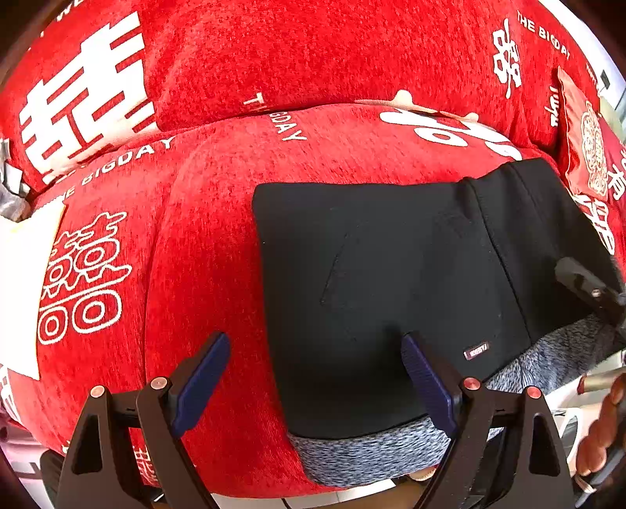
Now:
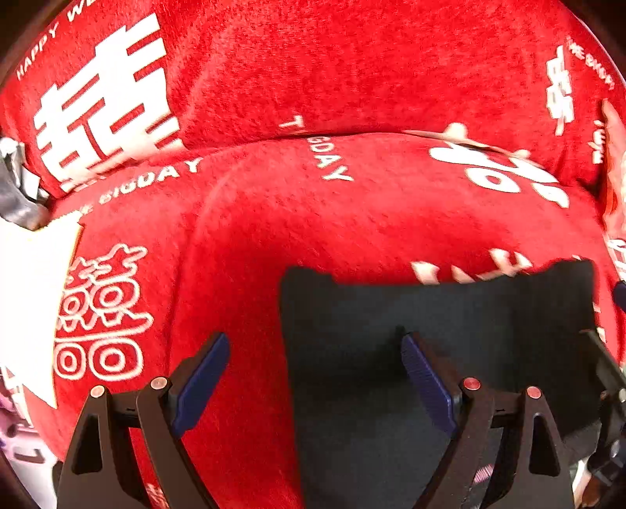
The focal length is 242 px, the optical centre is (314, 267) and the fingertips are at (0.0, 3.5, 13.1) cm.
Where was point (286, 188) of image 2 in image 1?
[250, 150]
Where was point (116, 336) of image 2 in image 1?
[97, 289]
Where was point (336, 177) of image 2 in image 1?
[293, 138]
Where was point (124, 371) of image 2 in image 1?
[104, 320]
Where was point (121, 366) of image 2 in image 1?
[101, 316]
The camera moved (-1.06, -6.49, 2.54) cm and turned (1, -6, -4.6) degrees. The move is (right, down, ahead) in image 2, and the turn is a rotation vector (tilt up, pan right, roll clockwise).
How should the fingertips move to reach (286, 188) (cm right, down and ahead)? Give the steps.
Same point in image 1: (250, 150)
Lens distortion: too large to triangulate
Depth by eye ≈ 27.8 cm
Right of the camera ≈ -3.4 cm
Down from the camera ≈ -9.5 cm
Offset = (right, down, depth) - fingertips = (-3.4, -9.5, 27.8) - (0.0, 3.5, 13.1) = (-3.4, -13.0, 14.7) cm
Between the fingers? no
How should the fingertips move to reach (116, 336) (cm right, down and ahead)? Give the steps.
Same point in image 1: (97, 289)
Lens distortion: too large to triangulate
Depth by eye ≈ 18.9 cm
Right of the camera ≈ -21.6 cm
Down from the camera ≈ 7.5 cm
Offset = (right, down, depth) - fingertips = (-21.6, 7.5, 18.9) - (0.0, 3.5, 13.1) = (-21.6, 4.0, 5.8) cm
Between the fingers? no
